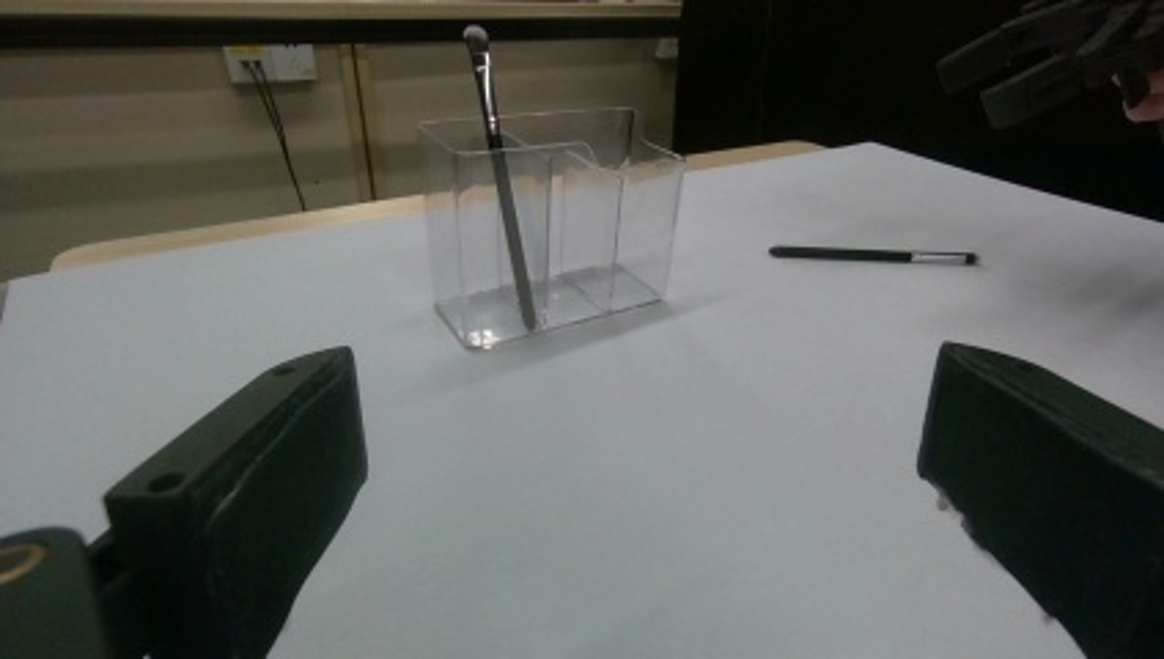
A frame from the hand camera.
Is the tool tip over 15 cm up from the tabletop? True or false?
False
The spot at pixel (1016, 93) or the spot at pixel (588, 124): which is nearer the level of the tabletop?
It's the spot at pixel (588, 124).
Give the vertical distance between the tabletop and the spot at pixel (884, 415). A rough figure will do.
It's 0 cm up.
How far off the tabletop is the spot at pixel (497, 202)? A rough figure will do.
It's 8 cm up.
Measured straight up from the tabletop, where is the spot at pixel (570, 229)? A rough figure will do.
Its height is 6 cm.
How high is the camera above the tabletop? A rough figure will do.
The camera is at 17 cm.
